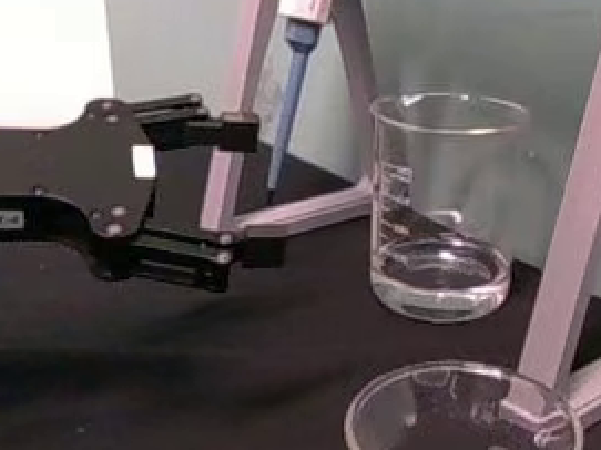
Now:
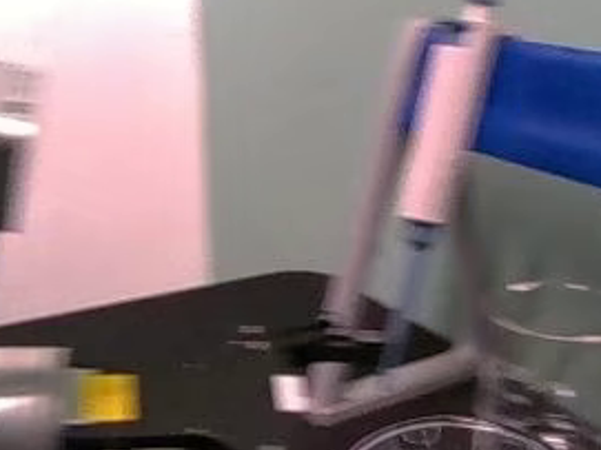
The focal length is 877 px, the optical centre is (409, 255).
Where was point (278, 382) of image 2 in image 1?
[136, 154]
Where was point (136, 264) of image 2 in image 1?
hidden
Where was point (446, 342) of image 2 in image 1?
[348, 182]
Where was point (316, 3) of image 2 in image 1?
out of view
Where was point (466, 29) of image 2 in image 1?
out of view
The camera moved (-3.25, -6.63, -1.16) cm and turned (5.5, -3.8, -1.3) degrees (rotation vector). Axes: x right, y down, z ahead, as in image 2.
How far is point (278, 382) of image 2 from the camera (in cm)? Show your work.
Same point in image 1: (136, 154)
Lens distortion: small
With the camera's turn undone = (136, 154) rotated by (-5.5, 3.8, 1.3) degrees = (202, 234)
Shift in y = 234 − 382 = -148 px
Pixels from centre = 234 − 255 = -21 px
Depth = (focal length × move down − pixels from centre × move ahead) ÷ shift = (877 × (-6.63) − (-21) × (-1.16)) ÷ (-148) = (-5814.51 − 24.36) ÷ (-148) = -5838.87 ÷ (-148) = 39.5 cm
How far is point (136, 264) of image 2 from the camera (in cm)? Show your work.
Same point in image 1: hidden, so can't triangulate
Estimated depth ≈ 111.1 cm
